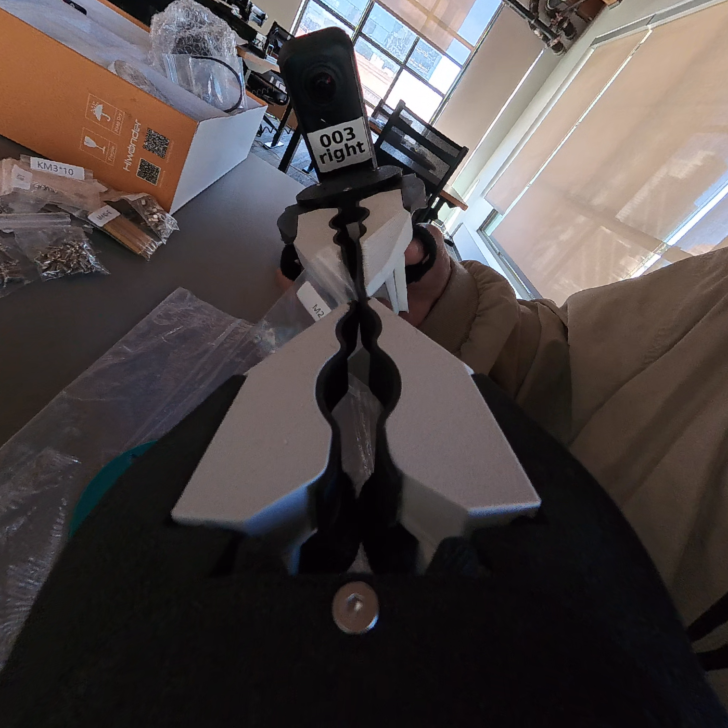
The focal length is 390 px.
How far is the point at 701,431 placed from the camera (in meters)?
0.285

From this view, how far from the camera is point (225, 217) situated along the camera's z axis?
40.4 centimetres

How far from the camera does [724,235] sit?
181.1 cm

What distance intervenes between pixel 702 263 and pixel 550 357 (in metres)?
0.148

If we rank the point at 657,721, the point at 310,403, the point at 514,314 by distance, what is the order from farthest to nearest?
the point at 514,314
the point at 310,403
the point at 657,721

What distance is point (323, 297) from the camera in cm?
15.4

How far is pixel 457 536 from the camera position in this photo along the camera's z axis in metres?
0.067

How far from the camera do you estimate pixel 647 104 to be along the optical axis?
2805 mm

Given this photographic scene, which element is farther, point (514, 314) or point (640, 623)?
point (514, 314)

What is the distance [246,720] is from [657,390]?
0.370 meters

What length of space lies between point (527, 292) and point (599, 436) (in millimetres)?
3212

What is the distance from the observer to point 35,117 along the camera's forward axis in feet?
0.929

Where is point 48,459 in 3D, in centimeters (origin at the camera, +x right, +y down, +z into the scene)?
(-12.7, 3.7, 15.9)

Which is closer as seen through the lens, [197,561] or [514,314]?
[197,561]

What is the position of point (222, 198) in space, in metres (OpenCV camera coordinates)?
(-0.163, -0.193, 0.433)

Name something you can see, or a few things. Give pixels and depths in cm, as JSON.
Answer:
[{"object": "orange box", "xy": [28, 91], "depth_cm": 27.2}, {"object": "grey table", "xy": [212, 246], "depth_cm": 34.6}, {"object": "beige sleeve", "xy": [628, 376], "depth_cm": 34.2}]

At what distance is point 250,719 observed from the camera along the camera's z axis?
44mm

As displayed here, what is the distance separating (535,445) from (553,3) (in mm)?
6332
